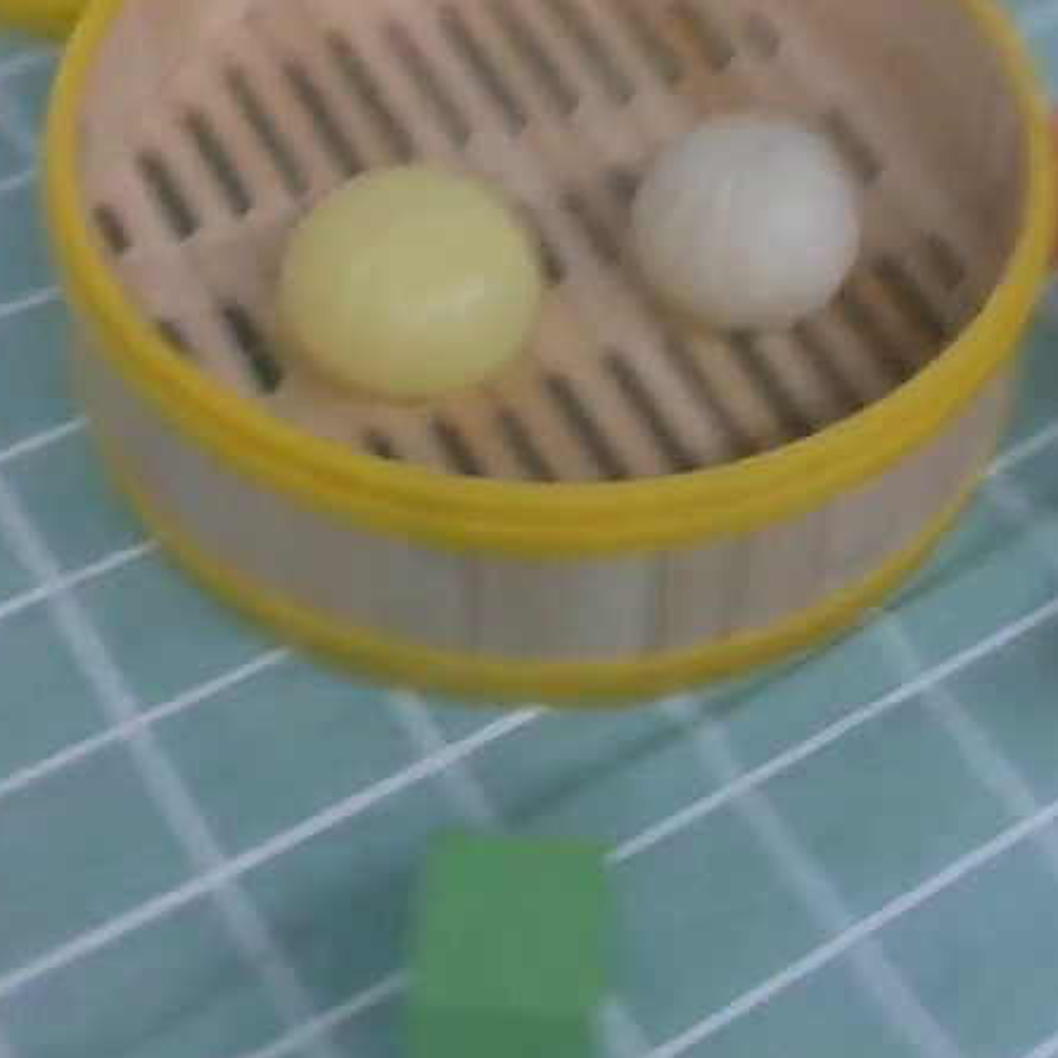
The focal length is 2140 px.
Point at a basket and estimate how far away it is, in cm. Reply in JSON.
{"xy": [544, 511], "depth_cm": 39.2}
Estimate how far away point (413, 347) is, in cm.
44.3
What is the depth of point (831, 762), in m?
0.441
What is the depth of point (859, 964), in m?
0.409
